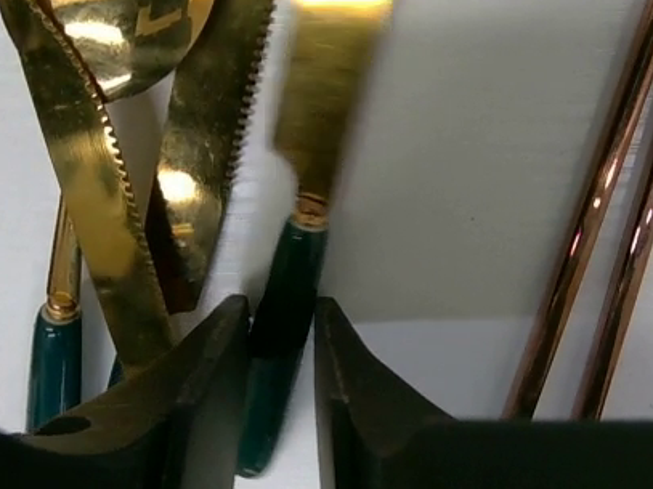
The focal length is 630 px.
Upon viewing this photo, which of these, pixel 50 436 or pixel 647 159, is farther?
pixel 647 159

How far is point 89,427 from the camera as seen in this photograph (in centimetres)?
7.4

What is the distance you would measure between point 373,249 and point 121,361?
0.208ft

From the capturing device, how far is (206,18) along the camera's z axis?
0.113 m

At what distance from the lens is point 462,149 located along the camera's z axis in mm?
125

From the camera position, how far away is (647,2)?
0.353ft

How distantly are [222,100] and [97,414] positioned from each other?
0.065 meters

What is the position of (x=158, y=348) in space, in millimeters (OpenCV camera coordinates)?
(-38, 23, 141)

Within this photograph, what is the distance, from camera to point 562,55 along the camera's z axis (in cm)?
11.3

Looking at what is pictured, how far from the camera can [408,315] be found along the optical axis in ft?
0.482

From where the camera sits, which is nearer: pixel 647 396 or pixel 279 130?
pixel 279 130

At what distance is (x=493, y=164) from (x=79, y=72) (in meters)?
0.080

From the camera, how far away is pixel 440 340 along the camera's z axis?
15.0 cm

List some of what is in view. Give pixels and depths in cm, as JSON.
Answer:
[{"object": "smooth-bladed knife", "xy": [331, 92], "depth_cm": 12.0}]

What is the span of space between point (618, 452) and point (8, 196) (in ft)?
0.461

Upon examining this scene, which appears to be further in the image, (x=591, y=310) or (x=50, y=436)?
(x=591, y=310)

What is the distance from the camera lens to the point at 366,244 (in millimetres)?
138

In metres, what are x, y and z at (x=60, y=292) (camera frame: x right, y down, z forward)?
(-0.062, 0.011, 0.144)
